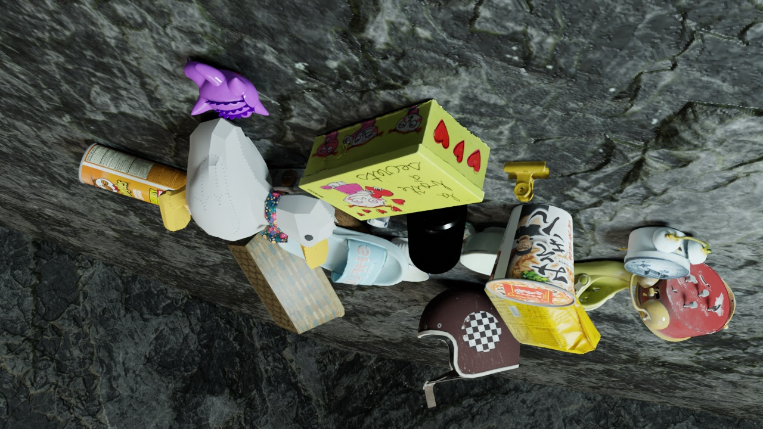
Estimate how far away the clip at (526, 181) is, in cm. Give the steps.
Edges: (503, 170), (549, 170)
Physical size ≈ 5.6 cm
Size in pixels = 549 - 503 = 46 px
Focal length ≈ 550 px
Depth = focal length × physical size / size in pixels = 550 × 5.6 / 46 = 67.0 cm
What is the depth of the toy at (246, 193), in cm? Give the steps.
Edges: (160, 197), (327, 243)
Physical size ≈ 25.5 cm
Size in pixels = √((327 - 160)² + (243 - 197)²) = 173 px
Depth = focal length × physical size / size in pixels = 550 × 25.5 / 173 = 81.1 cm
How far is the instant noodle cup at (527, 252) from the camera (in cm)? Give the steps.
Edges: (517, 206), (574, 302)
Physical size ≈ 16.0 cm
Size in pixels = √((574 - 517)² + (302 - 206)²) = 112 px
Depth = focal length × physical size / size in pixels = 550 × 16.0 / 112 = 78.6 cm
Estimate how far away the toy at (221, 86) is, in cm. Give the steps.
Edges: (184, 65), (268, 114)
Physical size ≈ 11.3 cm
Size in pixels = √((268 - 184)² + (114 - 65)²) = 97 px
Depth = focal length × physical size / size in pixels = 550 × 11.3 / 97 = 64.1 cm
